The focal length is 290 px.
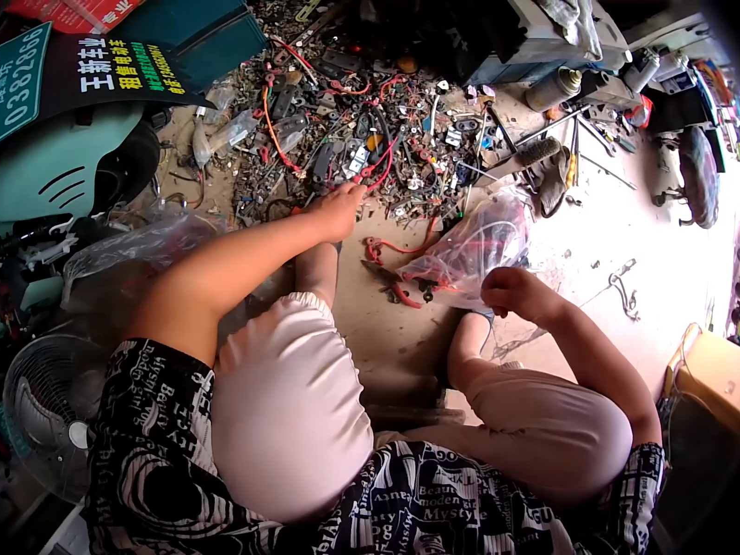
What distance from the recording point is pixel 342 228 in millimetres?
410

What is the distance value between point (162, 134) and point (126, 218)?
0.834 feet

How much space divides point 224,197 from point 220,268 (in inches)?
14.60

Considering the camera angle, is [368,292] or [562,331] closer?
[562,331]

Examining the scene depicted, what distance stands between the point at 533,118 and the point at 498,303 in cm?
47.0

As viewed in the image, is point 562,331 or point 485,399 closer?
point 562,331

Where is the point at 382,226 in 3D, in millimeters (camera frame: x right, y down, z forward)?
(26, -98, 553)

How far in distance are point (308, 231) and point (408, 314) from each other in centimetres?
31.6

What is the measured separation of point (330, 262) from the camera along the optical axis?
50.0 cm

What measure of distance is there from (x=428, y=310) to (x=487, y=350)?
0.621 ft

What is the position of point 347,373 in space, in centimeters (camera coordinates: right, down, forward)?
(-1.7, 7.7, 22.0)

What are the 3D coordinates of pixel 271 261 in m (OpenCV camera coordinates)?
(-0.109, -0.018, 0.304)

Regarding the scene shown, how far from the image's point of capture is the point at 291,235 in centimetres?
33.0

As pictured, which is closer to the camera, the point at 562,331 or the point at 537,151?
the point at 562,331

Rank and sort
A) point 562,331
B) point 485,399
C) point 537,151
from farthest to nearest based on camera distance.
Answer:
point 537,151, point 485,399, point 562,331

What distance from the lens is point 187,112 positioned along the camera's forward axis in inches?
18.61

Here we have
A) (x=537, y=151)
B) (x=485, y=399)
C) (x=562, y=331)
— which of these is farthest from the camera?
(x=537, y=151)

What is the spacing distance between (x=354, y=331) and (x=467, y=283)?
25.3cm

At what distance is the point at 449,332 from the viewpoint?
605mm

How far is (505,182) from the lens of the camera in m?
0.54

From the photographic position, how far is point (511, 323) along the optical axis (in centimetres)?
61.3

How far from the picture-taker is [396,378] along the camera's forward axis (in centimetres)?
62.1

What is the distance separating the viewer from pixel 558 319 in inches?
11.76
